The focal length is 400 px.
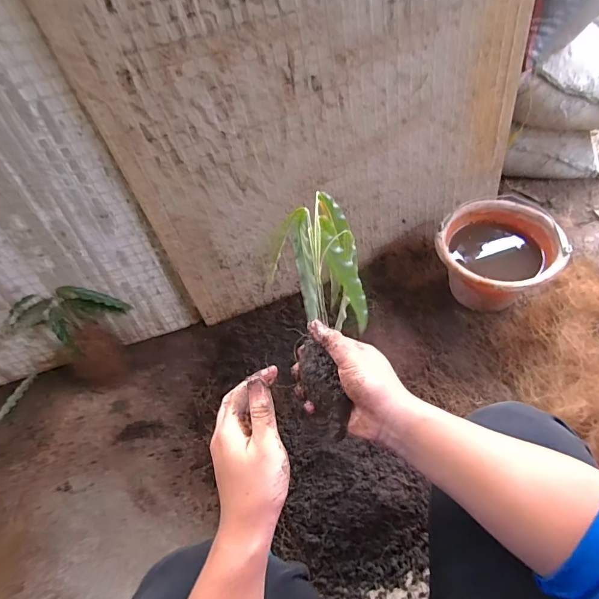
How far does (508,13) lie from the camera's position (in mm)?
710

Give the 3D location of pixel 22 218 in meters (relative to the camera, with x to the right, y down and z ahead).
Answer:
(-0.470, -0.137, 0.708)

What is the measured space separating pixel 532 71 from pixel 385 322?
61.9cm

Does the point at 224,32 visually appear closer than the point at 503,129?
Yes

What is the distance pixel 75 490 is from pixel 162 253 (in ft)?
1.621

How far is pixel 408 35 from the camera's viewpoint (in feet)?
2.256

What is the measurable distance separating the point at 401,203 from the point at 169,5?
1.869 feet

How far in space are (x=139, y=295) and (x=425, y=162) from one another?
2.249 feet

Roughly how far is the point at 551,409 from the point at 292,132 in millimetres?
683

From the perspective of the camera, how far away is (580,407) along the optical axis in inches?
26.23

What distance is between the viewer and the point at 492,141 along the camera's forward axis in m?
0.865

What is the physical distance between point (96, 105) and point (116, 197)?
0.160 metres

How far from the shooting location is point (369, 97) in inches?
28.98

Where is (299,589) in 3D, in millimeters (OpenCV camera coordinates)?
(1, 276, 373)

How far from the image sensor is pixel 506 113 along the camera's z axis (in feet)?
2.726

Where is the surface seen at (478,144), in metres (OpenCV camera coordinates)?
(0.394, -0.341, 0.861)

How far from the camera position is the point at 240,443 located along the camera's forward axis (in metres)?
0.303

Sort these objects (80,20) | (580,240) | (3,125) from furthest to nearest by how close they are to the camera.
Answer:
1. (580,240)
2. (3,125)
3. (80,20)

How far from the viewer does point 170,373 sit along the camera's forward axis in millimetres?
903

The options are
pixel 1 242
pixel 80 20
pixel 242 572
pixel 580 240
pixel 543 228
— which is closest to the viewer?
pixel 242 572

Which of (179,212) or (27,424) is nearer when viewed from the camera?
(179,212)

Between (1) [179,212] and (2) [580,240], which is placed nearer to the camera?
(1) [179,212]

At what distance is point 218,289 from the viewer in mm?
904
